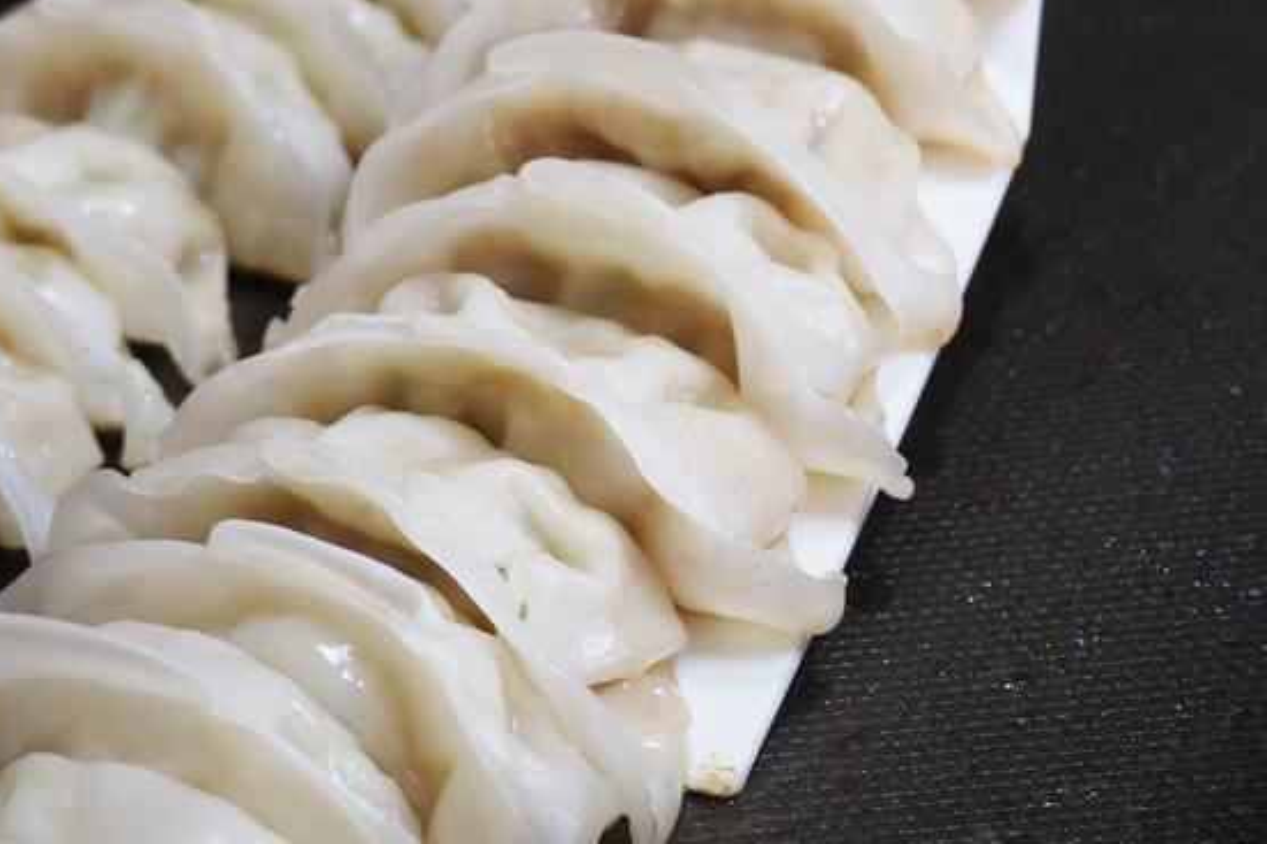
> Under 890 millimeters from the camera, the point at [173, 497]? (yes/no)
yes
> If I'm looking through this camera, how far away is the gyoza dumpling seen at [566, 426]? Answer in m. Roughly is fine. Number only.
0.45
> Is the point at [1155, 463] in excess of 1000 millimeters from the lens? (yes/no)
no
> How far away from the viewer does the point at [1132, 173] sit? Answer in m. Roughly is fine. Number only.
0.56
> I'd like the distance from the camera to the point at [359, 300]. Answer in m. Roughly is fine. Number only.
0.48
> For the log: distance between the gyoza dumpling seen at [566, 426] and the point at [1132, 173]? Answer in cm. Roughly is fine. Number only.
15
